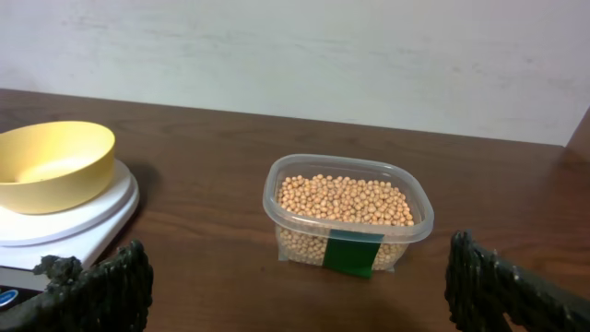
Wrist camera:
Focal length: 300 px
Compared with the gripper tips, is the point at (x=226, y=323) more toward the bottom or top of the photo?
Bottom
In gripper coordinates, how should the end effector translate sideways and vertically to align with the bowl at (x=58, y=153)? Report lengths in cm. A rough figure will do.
26 cm to the left; 6 cm down
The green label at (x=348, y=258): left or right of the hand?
Right
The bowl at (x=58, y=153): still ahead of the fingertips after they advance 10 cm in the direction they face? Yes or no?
Yes
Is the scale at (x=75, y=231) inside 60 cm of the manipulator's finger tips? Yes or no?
Yes
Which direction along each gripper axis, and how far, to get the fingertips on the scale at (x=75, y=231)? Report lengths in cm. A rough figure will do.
20 cm to the left; 10 cm down; 15 cm forward
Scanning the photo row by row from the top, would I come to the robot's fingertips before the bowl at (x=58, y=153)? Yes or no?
No
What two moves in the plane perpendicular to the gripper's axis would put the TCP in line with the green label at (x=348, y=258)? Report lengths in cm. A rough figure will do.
5 cm to the right; 13 cm down
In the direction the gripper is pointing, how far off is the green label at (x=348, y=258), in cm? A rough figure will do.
About 15 cm
